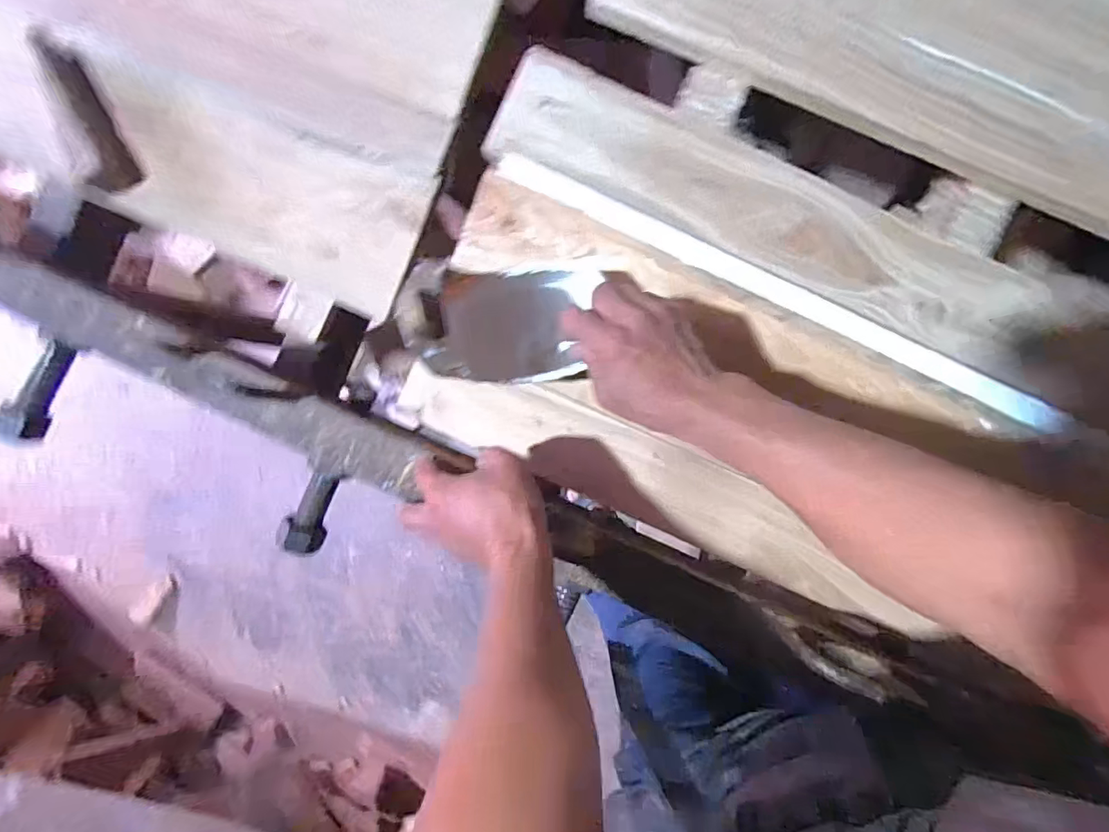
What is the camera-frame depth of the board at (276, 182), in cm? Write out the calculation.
Edge pixels: (76, 47), (430, 199)
Actual size across the view ~ 40.8 cm
Size in pixels = sqrt((430 - 76)**2 + (199 - 47)**2) = 385 px
Focal length ~ 520 px
Distance = focal length * actual size / size in pixels = 520 * 40.8 / 385 = 55.1 cm
